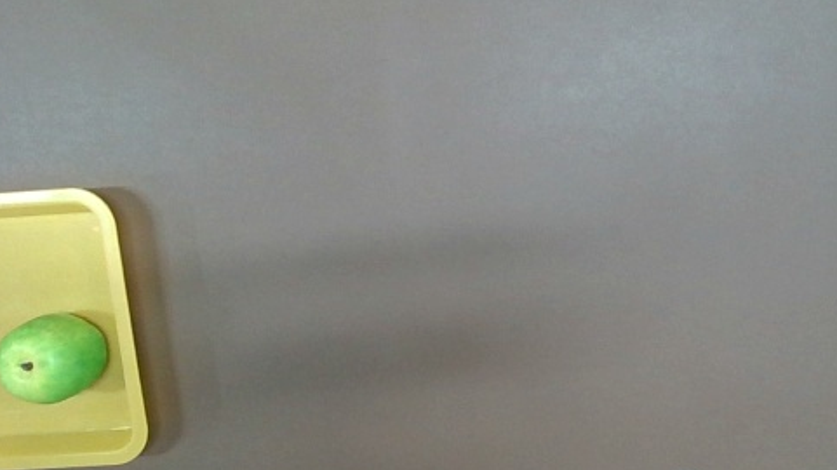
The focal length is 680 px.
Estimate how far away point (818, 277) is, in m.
0.609
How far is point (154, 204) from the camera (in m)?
0.625
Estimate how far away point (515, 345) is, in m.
0.632
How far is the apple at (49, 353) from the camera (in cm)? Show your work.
True span: about 7.7 cm
Endpoints: (32, 319), (71, 397)
Span in pixels = sqrt((71 - 32)^2 + (397 - 319)^2) = 87 px
Distance from the camera = focal length * true span / span in pixels = 680 * 7.7 / 87 = 60.2 cm
